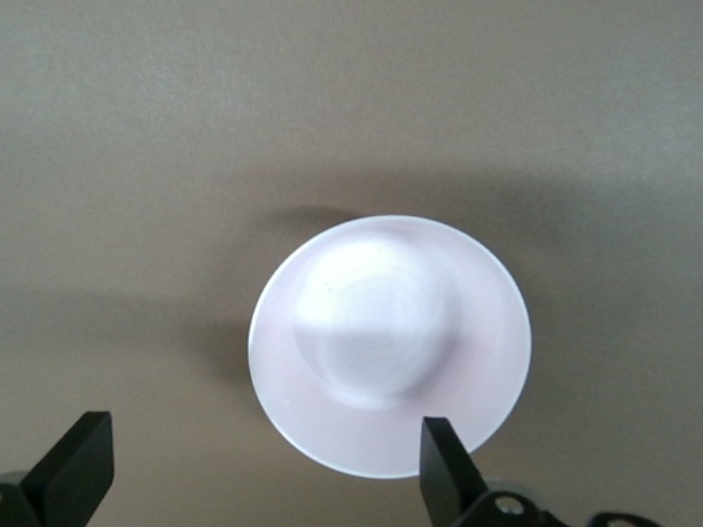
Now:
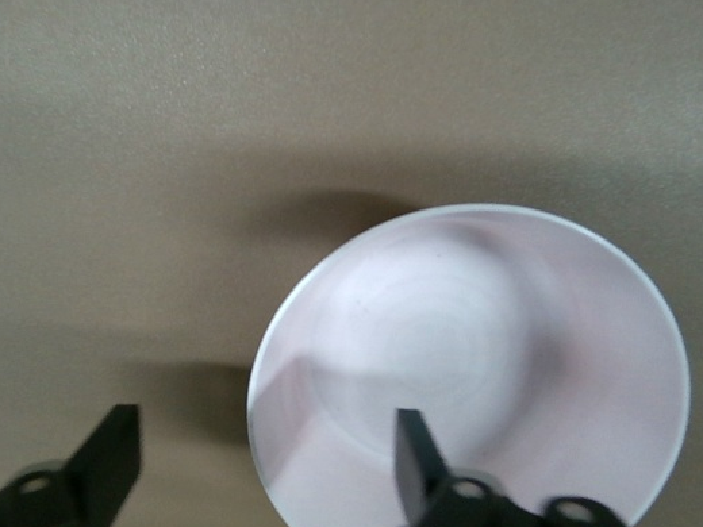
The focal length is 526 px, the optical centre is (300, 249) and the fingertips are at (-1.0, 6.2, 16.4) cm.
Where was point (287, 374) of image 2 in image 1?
[275, 331]
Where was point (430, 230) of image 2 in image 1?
[372, 231]
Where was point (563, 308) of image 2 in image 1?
[463, 293]
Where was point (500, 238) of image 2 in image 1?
[421, 239]
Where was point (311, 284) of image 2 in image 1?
[289, 268]
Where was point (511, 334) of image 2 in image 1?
[432, 306]
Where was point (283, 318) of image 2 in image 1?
[270, 289]
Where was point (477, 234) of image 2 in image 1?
[405, 235]
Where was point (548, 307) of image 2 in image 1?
[454, 290]
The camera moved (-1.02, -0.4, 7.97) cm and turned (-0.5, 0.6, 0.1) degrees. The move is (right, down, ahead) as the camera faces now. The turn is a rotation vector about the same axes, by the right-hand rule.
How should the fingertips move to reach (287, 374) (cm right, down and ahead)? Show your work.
In image 1: (275, 331)
Lens distortion: small
Without the rotation = (275, 331) rotated by (0.5, -0.6, -0.1) degrees = (270, 326)
Disparity in y = 326 - 374 = -48 px
Pixels from centre = 326 - 249 = 77 px
Depth = (focal length × move down - pixels from centre × move ahead) / disparity = (526 × (-0.4) - 77 × 7.97) / (-48) = (-210.4 - 613.69) / (-48) = -824.09 / (-48) = 17.2 cm
Right of the camera = (x - centre x) × depth / focal length = (287 - 300) × 17.2 / 526 = -0.4 cm
Down from the camera = (y - centre y) × depth / focal length = (374 - 249) × 17.2 / 526 = 4.1 cm
Offset = (right, down, depth) - fingertips = (-0.4, 4.1, 17.2) - (-1.0, 6.2, 16.4) = (0.6, -2.1, 0.8) cm
Between the fingers? no
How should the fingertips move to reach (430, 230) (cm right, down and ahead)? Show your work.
In image 1: (372, 231)
Lens distortion: small
Without the rotation = (372, 231) rotated by (0.5, -0.6, -0.1) degrees = (366, 226)
Disparity in x = 366 - 430 = -64 px
Pixels from centre = 366 - 300 = 66 px
Depth = (focal length × move right - pixels from centre × move ahead) / disparity = (526 × (-1.02) - 66 × 7.97) / (-64) = (-536.52 - 526.02) / (-64) = -1062.54 / (-64) = 16.6 cm
Right of the camera = (x - centre x) × depth / focal length = (430 - 300) × 16.6 / 526 = 4.1 cm
Down from the camera = (y - centre y) × depth / focal length = (230 - 249) × 16.6 / 526 = -0.6 cm
Offset = (right, down, depth) - fingertips = (4.1, -0.6, 16.6) - (-1.0, 6.2, 16.4) = (5.1, -6.8, 0.2) cm
Between the fingers? no
